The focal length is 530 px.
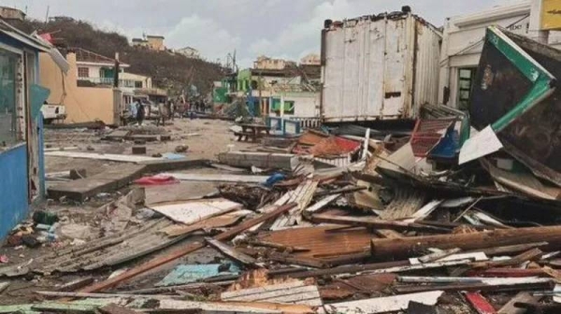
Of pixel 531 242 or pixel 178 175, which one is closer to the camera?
pixel 531 242

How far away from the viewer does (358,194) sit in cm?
753

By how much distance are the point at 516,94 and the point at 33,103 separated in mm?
7044

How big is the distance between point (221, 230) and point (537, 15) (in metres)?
7.01

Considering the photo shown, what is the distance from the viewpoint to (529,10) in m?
11.0

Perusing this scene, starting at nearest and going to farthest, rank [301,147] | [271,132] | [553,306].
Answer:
[553,306]
[301,147]
[271,132]

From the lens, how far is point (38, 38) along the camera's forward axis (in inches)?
325

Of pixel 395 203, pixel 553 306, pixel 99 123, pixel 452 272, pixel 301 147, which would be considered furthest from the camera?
pixel 99 123

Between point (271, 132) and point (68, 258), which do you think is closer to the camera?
point (68, 258)

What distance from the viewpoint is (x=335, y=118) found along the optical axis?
46.1ft

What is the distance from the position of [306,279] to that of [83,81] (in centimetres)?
3406

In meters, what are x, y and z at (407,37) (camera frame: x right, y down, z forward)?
(2.91, -2.73, 12.23)

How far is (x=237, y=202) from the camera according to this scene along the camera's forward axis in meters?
8.47

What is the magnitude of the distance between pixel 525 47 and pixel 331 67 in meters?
6.55

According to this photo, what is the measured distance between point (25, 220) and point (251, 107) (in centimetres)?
4240

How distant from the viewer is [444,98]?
13.7m

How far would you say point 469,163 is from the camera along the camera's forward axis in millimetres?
7566

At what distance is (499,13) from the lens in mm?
11906

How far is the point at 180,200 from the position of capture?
28.5ft

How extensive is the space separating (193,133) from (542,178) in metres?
21.8

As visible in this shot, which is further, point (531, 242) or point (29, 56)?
point (29, 56)

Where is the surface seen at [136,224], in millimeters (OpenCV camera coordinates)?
(-2042, 965, 7586)

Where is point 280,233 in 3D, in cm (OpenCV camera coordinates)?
(1, 92, 640)
